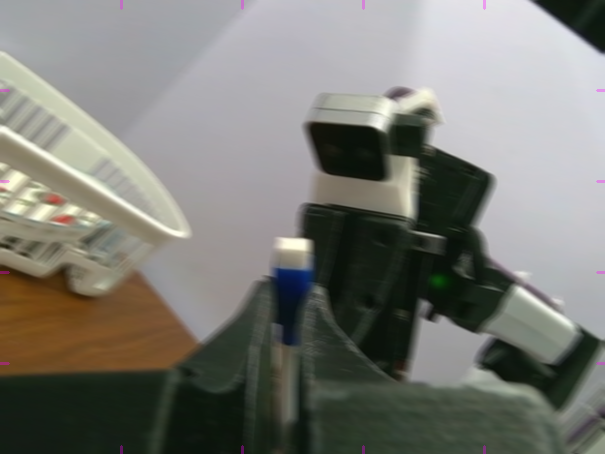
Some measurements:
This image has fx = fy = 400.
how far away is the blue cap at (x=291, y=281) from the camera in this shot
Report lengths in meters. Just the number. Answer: 0.14
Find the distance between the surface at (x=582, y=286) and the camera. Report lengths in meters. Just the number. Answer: 0.69
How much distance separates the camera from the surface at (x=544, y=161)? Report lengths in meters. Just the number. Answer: 0.73
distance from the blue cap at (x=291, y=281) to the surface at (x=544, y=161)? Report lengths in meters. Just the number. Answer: 0.76
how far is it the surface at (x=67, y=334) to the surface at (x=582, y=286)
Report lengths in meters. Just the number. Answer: 0.81
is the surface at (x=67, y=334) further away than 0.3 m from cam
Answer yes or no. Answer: Yes.
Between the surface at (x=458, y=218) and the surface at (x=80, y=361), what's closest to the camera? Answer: surface at (x=458, y=218)
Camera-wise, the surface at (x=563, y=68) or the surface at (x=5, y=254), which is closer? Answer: surface at (x=5, y=254)
